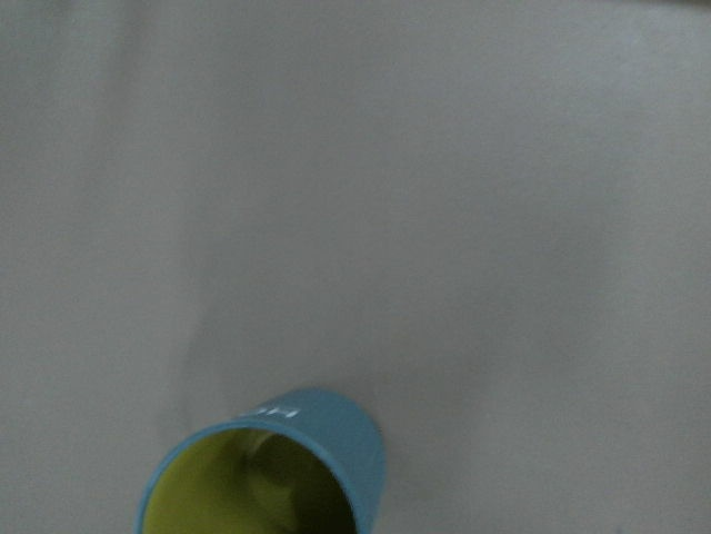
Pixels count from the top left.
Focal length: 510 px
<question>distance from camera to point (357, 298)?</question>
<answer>26.9 cm</answer>
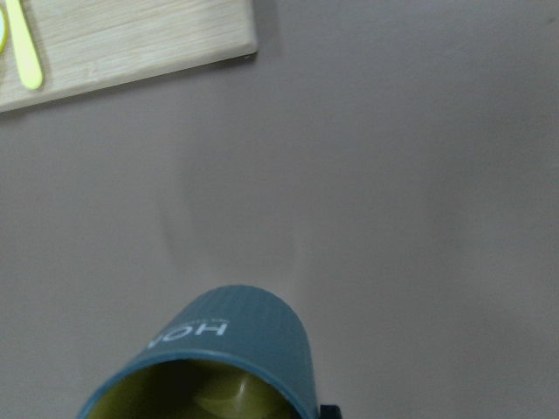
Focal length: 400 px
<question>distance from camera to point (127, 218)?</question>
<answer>36.1 cm</answer>
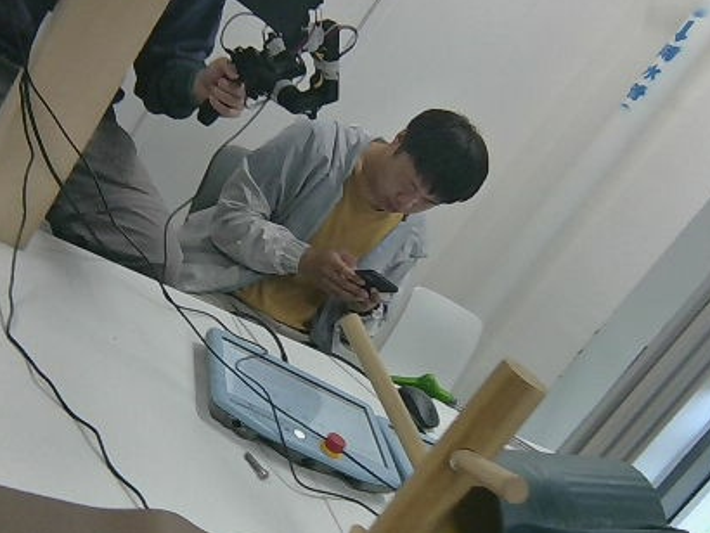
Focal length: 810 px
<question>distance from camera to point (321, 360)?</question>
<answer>144.4 cm</answer>
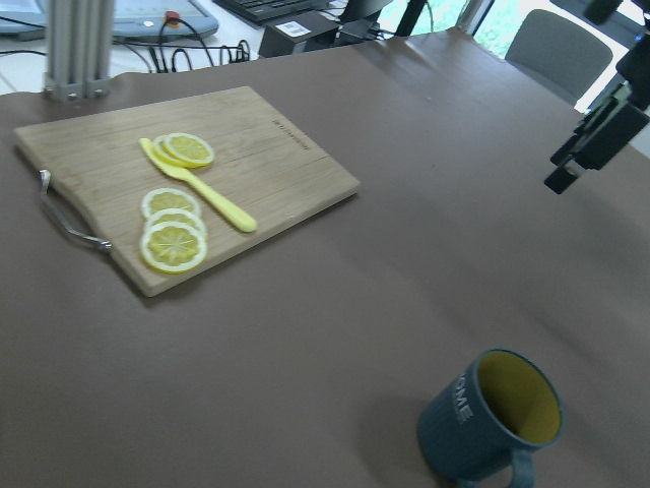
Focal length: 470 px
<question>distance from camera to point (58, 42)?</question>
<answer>50.4 cm</answer>
